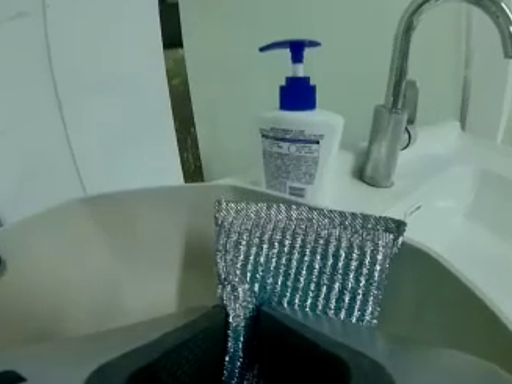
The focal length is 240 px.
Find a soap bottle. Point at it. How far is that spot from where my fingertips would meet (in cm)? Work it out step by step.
Where the fingertips would meet: pixel (232, 304), depth ≈ 10.7 cm
Soap bottle: pixel (301, 135), depth ≈ 17.8 cm
Ahead = object depth - fingertip depth = 17.8 - 10.7 = 7.1 cm
Right of the fingertips ≈ 4.9 cm
Down from the fingertips ≈ -9.8 cm
Total distance = sqrt(ahead^2 + right^2 + down^2) = sqrt(7.1^2 + 4.9^2 + (-9.8)^2) = 13.1 cm
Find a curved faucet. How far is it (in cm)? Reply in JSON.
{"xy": [389, 115], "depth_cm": 27.2}
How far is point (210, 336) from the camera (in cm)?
8.5
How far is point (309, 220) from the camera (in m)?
0.107
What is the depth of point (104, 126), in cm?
18.4
